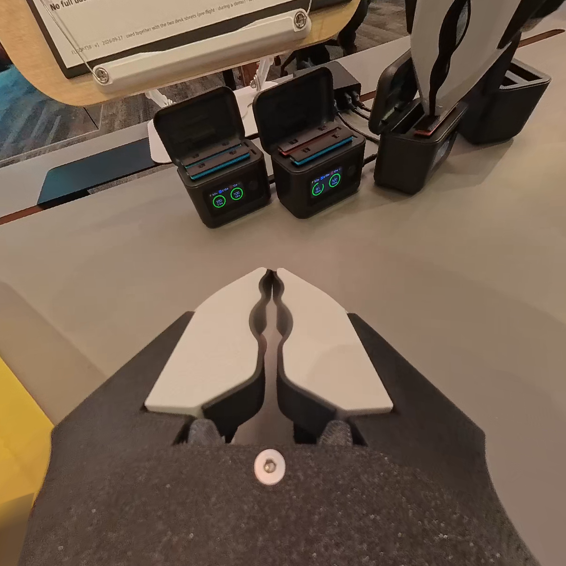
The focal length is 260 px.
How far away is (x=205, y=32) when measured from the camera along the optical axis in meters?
0.246

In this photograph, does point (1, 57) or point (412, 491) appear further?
point (1, 57)

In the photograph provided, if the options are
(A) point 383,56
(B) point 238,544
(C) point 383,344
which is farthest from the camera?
(A) point 383,56

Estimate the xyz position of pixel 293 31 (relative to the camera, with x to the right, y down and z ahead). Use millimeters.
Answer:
(10, -235, 248)

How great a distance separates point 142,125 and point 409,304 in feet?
1.614

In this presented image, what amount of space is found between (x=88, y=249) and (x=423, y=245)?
0.322 metres

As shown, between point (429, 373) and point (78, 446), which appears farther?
point (429, 373)

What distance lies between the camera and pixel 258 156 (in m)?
0.229

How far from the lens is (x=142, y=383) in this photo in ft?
0.216

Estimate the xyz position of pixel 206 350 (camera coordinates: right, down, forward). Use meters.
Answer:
(-0.023, 0.021, 0.077)

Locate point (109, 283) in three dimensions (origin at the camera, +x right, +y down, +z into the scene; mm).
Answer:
(-162, 1, 233)

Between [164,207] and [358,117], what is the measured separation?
0.272 meters

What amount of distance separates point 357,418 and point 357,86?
412 millimetres

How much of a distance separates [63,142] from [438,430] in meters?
3.125

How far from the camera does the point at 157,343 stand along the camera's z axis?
79mm

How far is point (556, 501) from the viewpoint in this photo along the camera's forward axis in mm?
119

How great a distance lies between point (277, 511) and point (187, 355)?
0.152ft

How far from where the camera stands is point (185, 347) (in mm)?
78

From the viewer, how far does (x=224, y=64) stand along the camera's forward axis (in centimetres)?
26.2

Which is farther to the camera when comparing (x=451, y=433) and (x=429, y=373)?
(x=429, y=373)

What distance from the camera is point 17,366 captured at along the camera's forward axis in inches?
7.60

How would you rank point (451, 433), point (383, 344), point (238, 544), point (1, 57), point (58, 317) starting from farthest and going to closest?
1. point (1, 57)
2. point (58, 317)
3. point (383, 344)
4. point (451, 433)
5. point (238, 544)

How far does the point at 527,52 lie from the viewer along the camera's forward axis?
38.2 cm
